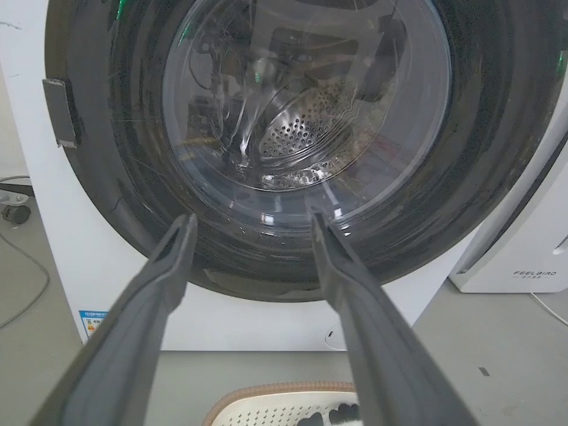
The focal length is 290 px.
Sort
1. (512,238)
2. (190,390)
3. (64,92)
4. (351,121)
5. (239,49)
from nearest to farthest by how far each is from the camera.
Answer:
(64,92) < (239,49) < (351,121) < (190,390) < (512,238)

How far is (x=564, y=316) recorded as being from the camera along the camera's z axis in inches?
33.10

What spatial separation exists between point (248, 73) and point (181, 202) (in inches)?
6.64

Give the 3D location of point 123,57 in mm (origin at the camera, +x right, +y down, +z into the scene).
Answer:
(-145, -141, 241)

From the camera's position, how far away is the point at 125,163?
0.931 ft

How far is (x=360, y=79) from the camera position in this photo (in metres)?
0.35

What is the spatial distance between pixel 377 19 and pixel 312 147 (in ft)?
0.53

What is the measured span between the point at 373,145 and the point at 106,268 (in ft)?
1.34

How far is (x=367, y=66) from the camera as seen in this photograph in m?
0.34

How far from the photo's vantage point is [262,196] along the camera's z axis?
398 millimetres

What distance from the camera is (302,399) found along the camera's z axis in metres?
0.41

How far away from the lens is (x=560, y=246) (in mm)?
758

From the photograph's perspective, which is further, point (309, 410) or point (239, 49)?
point (309, 410)

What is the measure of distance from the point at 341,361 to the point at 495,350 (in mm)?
400

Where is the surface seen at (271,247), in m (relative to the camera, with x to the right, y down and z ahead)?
(-0.018, 0.045, 0.378)

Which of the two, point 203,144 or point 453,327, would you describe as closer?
point 203,144

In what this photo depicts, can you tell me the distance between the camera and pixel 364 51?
1.067 feet

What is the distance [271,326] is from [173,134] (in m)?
0.37

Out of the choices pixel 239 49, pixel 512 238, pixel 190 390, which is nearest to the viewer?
pixel 239 49

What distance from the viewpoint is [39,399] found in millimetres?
432

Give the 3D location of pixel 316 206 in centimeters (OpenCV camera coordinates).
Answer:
(4.4, -1.0, 40.8)

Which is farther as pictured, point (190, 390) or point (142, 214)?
point (190, 390)

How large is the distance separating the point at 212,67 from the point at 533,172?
72.2cm
